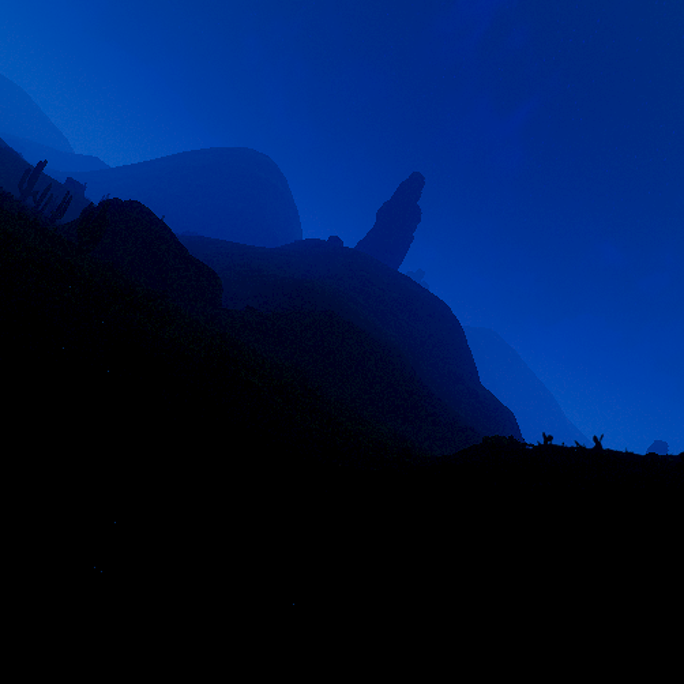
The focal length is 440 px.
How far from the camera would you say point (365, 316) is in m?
59.1

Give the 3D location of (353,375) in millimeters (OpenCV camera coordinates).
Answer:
(960, 2747, 35381)

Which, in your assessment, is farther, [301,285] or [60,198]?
[60,198]

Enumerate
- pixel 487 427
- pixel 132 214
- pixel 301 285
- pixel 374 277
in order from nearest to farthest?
pixel 132 214
pixel 301 285
pixel 487 427
pixel 374 277

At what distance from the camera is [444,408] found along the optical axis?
1932 inches

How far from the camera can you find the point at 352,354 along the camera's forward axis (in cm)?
3832

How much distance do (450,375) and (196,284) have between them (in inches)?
1723

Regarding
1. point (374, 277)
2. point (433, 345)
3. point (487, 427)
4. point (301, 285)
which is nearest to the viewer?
point (301, 285)

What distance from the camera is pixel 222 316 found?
3212cm

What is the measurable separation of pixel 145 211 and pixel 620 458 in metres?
34.5

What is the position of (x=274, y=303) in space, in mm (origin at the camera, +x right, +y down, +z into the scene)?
(-7100, -4044, 46346)

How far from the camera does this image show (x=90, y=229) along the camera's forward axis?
22.0 m

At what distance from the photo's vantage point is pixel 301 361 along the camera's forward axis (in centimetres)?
3142

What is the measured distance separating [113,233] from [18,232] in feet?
52.6

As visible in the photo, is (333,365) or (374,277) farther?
(374,277)

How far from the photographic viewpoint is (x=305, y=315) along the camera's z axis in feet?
133

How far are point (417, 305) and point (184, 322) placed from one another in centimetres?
6279

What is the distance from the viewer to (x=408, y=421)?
36631 mm

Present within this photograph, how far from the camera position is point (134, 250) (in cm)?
3113

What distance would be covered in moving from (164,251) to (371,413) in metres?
18.7

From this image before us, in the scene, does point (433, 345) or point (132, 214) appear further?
point (433, 345)

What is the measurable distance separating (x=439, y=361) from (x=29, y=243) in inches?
2266

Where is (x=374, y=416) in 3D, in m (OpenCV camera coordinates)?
(2.22, 5.14, 29.79)
